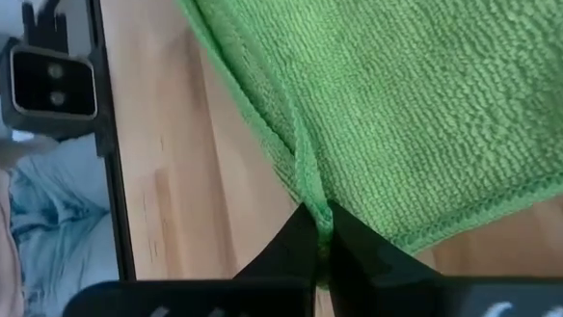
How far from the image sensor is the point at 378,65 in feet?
0.346

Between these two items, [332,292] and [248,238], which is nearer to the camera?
[332,292]

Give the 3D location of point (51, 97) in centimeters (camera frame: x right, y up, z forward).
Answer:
(-13.2, 3.5, 18.4)

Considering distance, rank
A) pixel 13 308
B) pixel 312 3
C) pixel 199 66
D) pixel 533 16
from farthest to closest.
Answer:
pixel 13 308 → pixel 199 66 → pixel 312 3 → pixel 533 16

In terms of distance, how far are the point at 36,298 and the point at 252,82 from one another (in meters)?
0.571

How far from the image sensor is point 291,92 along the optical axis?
0.384 feet

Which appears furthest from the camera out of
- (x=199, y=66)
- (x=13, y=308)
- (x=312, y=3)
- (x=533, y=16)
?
(x=13, y=308)

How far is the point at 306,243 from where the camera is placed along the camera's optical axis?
0.073m

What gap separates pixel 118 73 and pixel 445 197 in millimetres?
199

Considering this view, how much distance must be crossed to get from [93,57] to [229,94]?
12.2 cm

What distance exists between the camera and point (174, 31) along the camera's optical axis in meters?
0.168

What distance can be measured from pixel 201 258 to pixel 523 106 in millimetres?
146

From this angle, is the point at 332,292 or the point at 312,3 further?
the point at 312,3

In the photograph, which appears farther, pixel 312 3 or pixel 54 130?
pixel 54 130

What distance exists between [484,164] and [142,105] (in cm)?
17.6

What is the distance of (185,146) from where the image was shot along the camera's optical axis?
0.166 meters

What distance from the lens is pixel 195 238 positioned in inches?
6.38

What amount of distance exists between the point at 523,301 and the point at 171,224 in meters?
0.166

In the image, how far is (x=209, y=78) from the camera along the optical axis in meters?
0.153

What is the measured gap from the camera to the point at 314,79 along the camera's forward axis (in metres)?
0.115

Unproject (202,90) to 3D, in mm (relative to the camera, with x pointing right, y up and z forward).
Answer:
(-39, 34, 157)

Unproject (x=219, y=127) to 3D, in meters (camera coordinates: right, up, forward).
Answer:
(-0.029, 0.015, 0.151)

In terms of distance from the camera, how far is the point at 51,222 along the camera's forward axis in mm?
522
